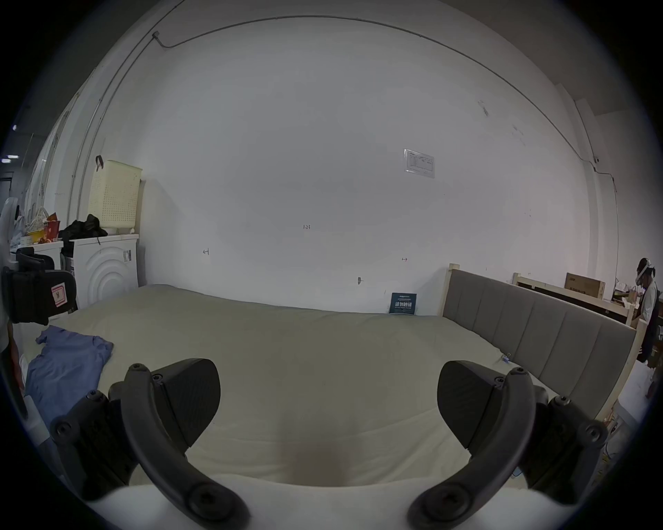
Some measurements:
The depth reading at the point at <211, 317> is 30.6 in.
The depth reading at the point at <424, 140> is 41.1 in.
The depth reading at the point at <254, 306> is 40.3 in.
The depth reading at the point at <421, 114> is 39.8 in.
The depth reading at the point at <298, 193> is 41.8 in.
